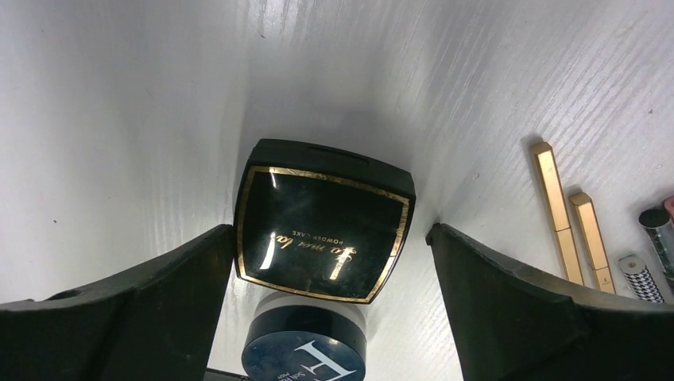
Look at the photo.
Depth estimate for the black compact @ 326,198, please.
The depth is 5 inches.
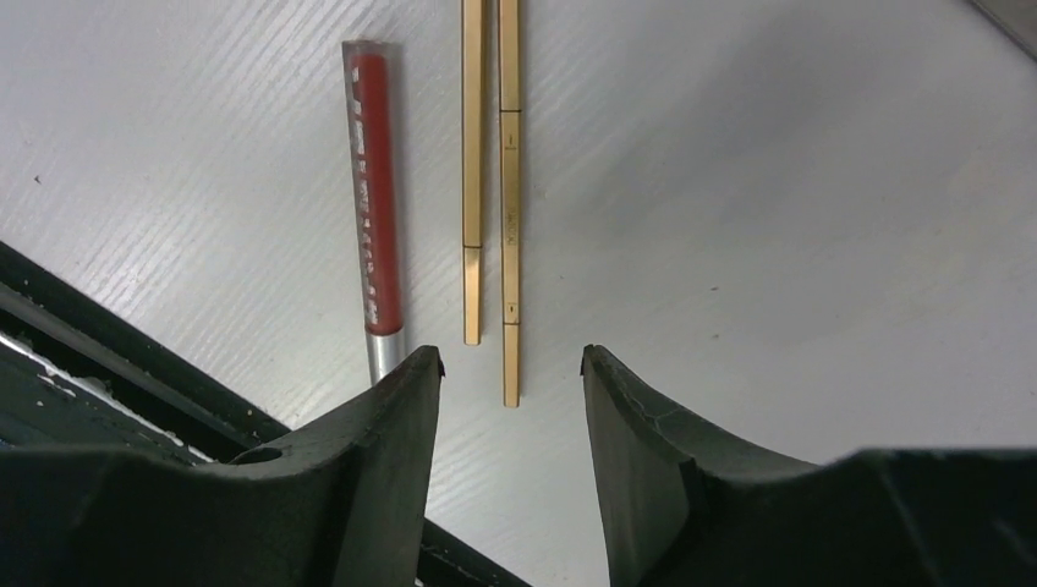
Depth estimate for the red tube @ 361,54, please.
The depth is 6 inches.
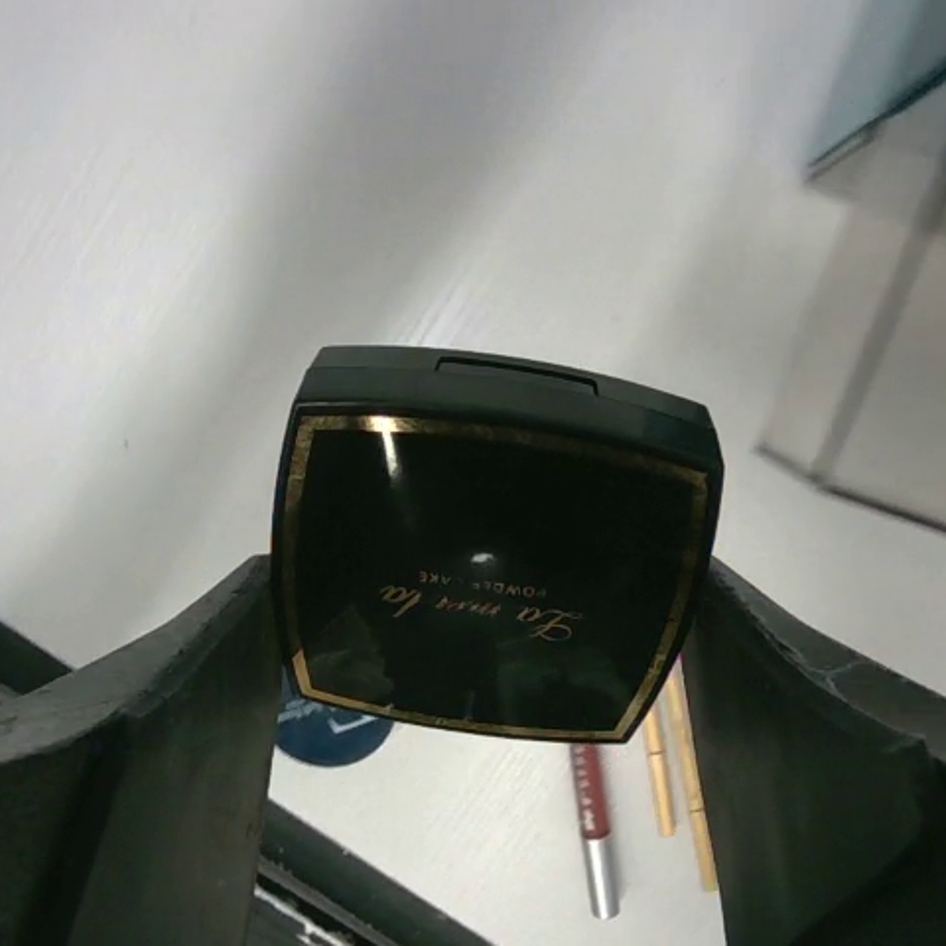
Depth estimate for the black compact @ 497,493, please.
The depth is 5 inches.
